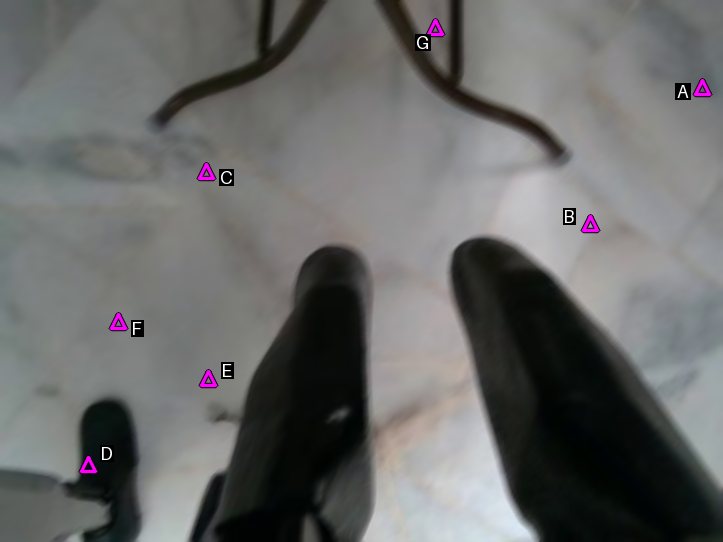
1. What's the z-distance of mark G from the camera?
74.6 cm
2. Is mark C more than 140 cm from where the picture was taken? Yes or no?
No
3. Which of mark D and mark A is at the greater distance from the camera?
Mark A
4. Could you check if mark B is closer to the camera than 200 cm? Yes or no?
Yes
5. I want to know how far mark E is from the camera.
62.7 cm
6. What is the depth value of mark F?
63.7 cm
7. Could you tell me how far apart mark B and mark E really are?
60.7 cm
